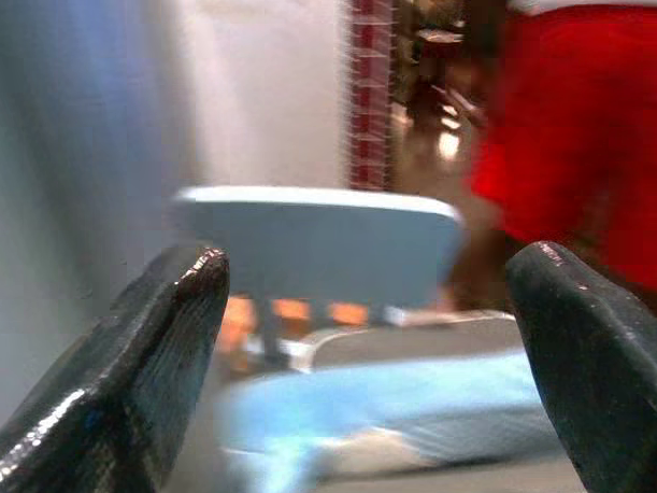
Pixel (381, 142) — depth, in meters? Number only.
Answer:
0.872
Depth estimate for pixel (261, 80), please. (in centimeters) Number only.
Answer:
84.8
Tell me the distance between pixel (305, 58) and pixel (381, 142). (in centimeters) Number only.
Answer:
21.7
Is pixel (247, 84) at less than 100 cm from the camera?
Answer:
Yes.
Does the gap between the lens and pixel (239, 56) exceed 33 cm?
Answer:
Yes.
